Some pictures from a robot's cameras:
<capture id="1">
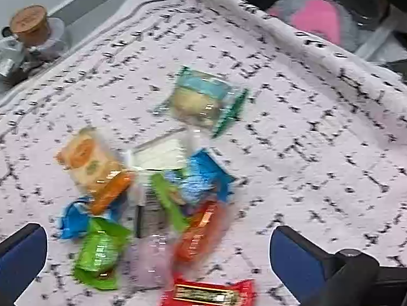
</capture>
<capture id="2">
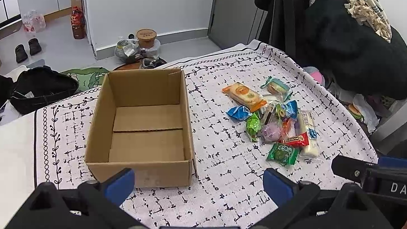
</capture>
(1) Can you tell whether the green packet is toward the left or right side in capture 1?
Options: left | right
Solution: left
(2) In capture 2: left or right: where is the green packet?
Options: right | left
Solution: right
